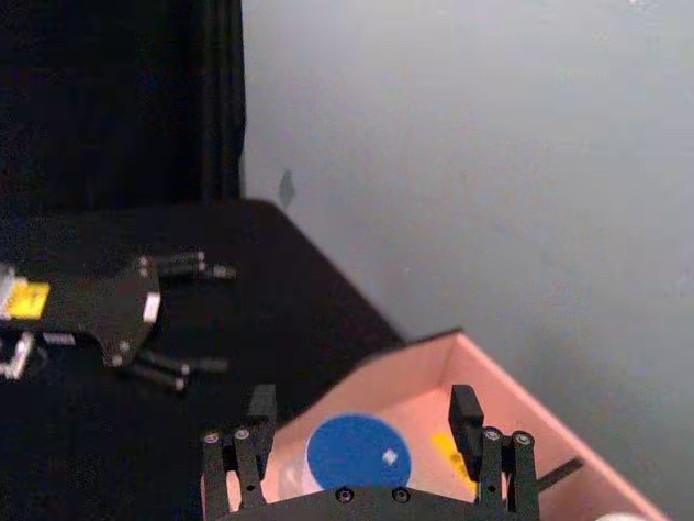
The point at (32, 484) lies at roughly 31.5 cm from the camera.
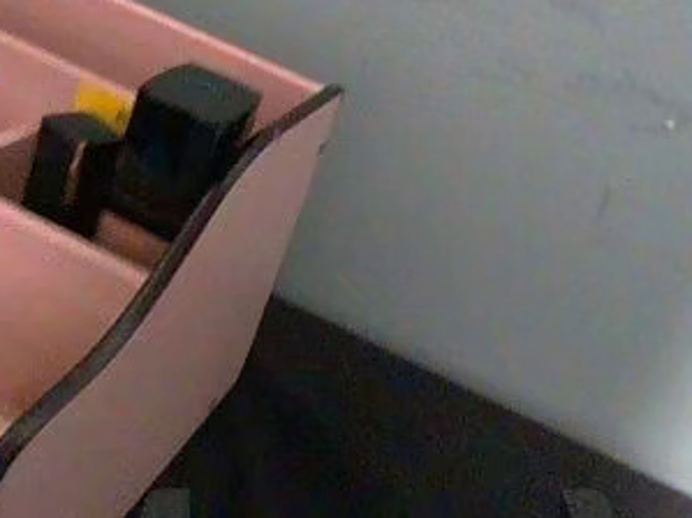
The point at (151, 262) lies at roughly 26.5 cm from the camera.
